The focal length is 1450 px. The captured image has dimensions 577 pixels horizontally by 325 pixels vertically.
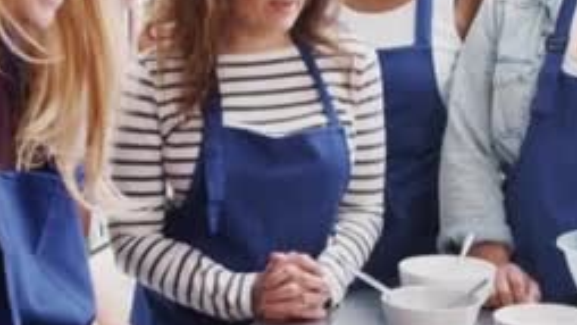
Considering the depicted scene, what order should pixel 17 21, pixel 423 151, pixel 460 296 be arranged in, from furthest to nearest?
pixel 423 151, pixel 460 296, pixel 17 21

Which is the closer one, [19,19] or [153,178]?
[19,19]

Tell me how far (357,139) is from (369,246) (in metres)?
0.17

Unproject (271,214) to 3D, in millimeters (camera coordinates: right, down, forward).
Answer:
(-25, 78, 2192)

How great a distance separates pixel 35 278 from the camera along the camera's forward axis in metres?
1.50

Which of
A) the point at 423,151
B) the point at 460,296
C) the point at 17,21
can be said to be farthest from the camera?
the point at 423,151

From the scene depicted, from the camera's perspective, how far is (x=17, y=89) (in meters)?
1.59

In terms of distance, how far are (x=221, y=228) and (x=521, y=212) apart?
497 mm

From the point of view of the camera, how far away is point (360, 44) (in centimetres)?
232

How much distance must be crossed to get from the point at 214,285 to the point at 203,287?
0.02 m

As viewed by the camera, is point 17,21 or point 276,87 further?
point 276,87

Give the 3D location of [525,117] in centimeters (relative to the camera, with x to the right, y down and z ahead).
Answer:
(38, -7, 231)

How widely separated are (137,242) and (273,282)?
22 centimetres

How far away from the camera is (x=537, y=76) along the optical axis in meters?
2.30

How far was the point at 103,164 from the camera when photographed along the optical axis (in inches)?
66.1

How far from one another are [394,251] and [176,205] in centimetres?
47

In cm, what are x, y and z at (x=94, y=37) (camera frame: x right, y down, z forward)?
(-22, -14, 164)

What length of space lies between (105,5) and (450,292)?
2.26ft

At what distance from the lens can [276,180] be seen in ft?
7.14

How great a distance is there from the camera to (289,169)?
2.18 m

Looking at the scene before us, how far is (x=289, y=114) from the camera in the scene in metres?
2.21

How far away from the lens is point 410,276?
2.16 m

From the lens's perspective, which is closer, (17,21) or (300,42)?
(17,21)
